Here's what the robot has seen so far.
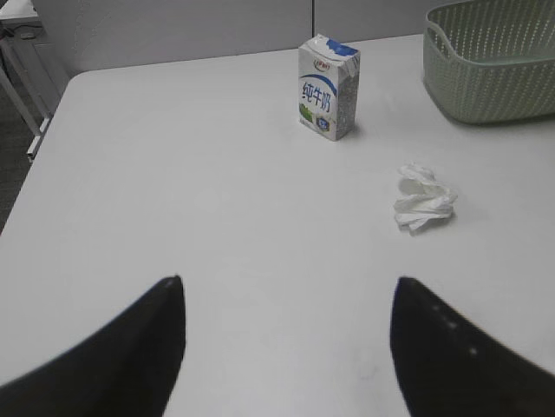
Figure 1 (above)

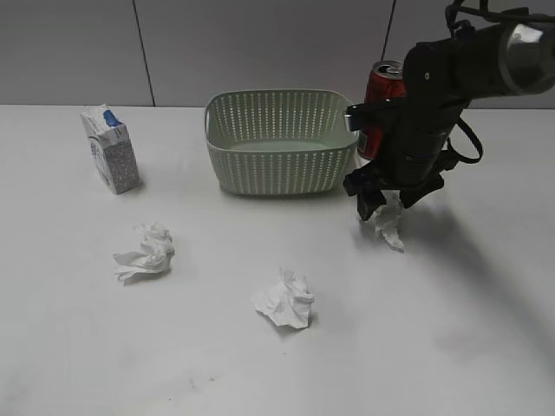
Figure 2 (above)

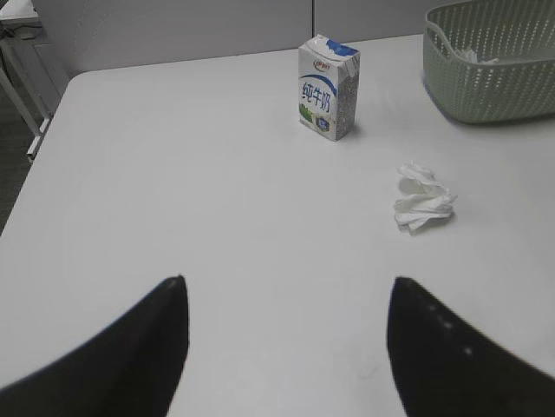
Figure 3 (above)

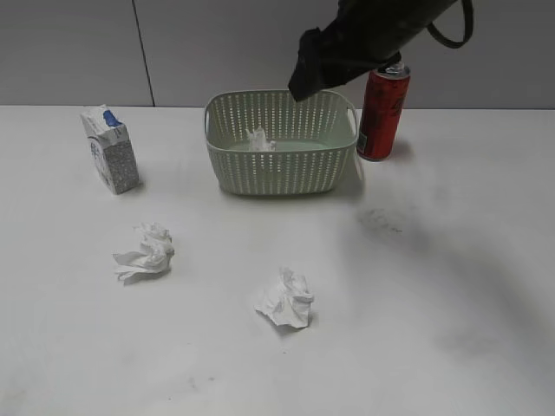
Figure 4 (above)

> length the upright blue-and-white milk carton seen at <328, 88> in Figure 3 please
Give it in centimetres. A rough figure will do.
11 cm.
